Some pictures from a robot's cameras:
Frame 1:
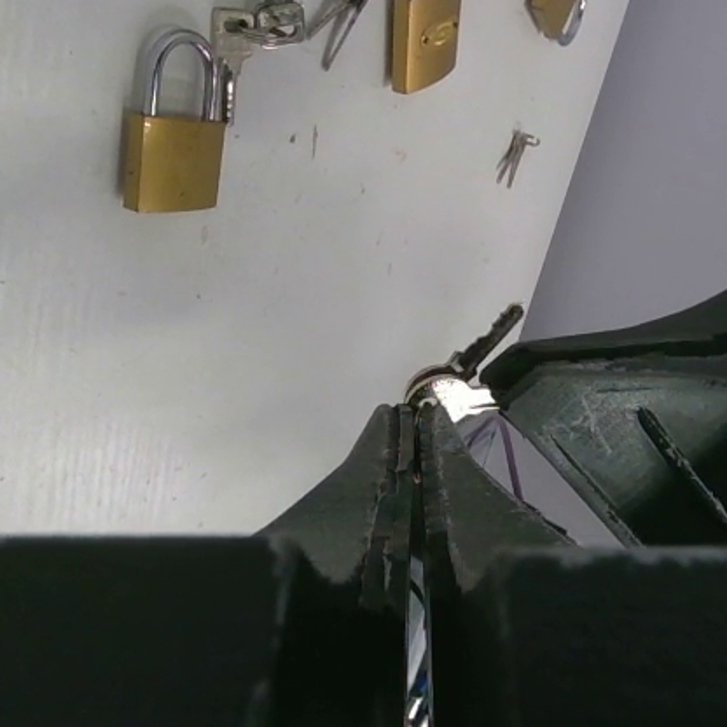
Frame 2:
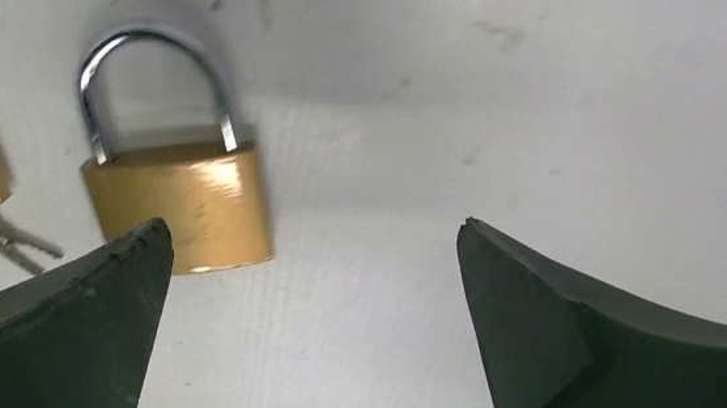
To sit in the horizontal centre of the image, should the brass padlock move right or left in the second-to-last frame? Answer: right
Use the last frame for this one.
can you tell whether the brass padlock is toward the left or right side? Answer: left
